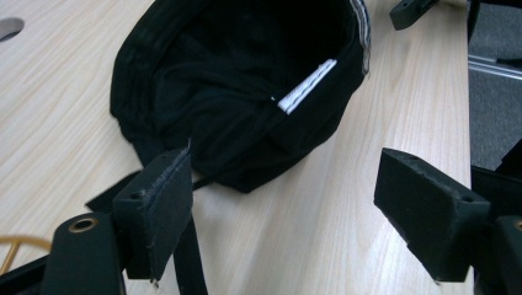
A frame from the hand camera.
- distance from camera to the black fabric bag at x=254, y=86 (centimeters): 25.1
